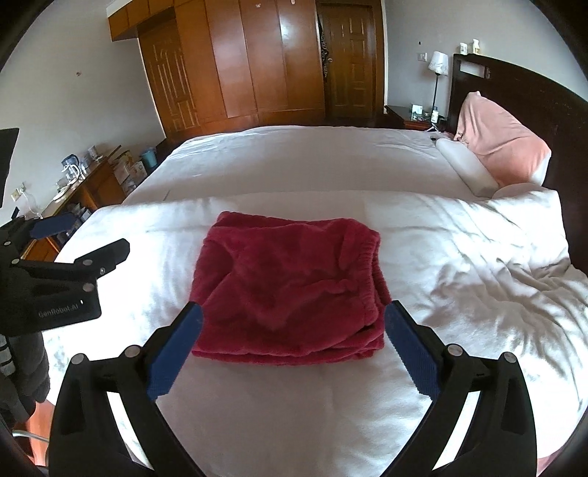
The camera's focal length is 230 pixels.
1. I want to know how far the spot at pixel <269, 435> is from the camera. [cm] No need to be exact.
~28 centimetres
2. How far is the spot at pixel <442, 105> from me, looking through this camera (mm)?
~1251 millimetres
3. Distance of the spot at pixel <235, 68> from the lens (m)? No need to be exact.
~2.07 metres
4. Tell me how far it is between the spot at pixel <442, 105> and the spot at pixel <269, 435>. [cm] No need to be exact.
~210 centimetres
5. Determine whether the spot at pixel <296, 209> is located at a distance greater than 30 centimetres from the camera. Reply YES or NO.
YES
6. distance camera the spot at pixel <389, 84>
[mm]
~2211 millimetres
